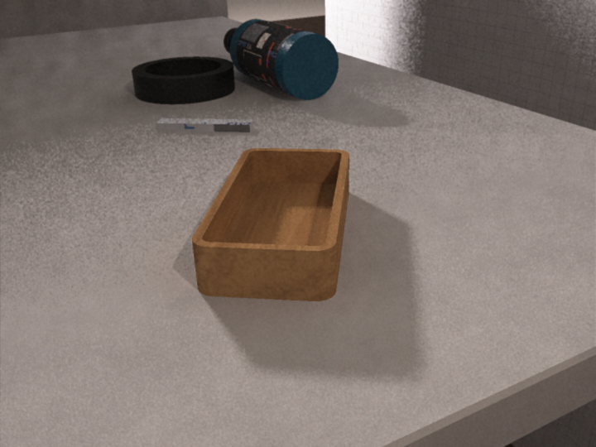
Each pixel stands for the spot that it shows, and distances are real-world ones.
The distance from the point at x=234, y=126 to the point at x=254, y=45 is 14 centimetres.
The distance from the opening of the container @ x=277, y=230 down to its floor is 2 centimetres.
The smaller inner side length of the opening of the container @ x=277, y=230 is 6 centimetres.
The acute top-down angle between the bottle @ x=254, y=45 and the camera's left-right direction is 60 degrees.
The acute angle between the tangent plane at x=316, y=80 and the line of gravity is 0 degrees.
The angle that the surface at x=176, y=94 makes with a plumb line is 0 degrees.
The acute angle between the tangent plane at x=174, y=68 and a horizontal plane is 90 degrees.
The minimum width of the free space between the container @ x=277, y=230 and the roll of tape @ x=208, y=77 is 21 centimetres.
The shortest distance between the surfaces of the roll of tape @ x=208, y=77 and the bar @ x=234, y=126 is 6 centimetres.
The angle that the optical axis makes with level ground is 27 degrees.
